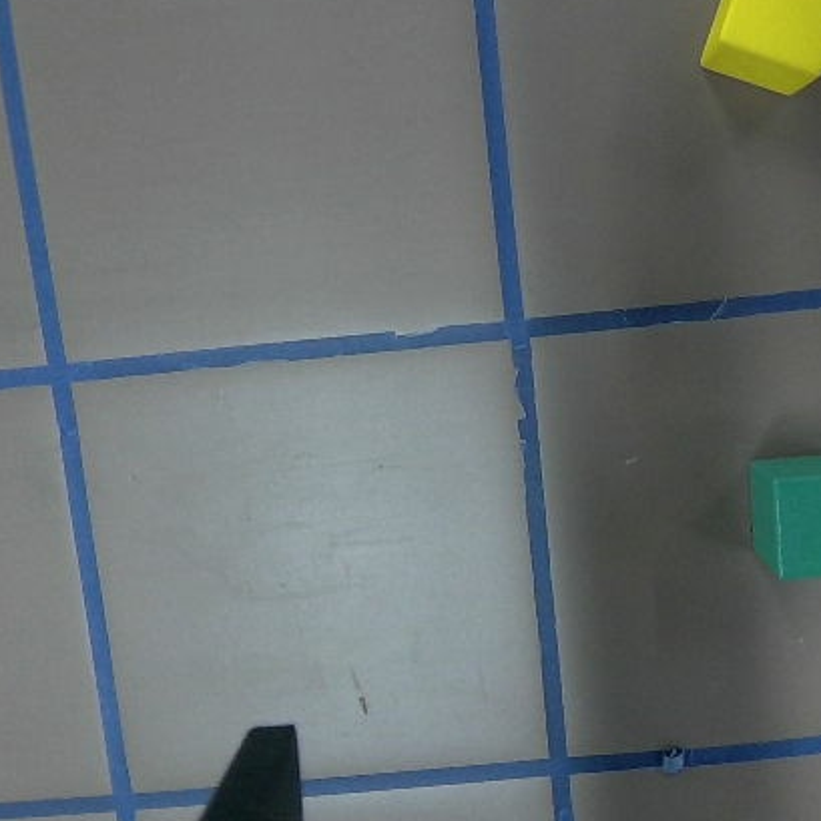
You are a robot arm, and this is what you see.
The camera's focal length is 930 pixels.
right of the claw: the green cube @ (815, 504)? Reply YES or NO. YES
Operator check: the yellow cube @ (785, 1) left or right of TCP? Hmm, right.
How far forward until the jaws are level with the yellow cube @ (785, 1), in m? Around 0.272 m to go.
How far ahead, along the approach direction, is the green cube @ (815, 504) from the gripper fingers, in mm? The green cube @ (815, 504): 275 mm.
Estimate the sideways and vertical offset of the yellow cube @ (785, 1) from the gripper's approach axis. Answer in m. You'd move 0.109 m to the right and 0.206 m up.
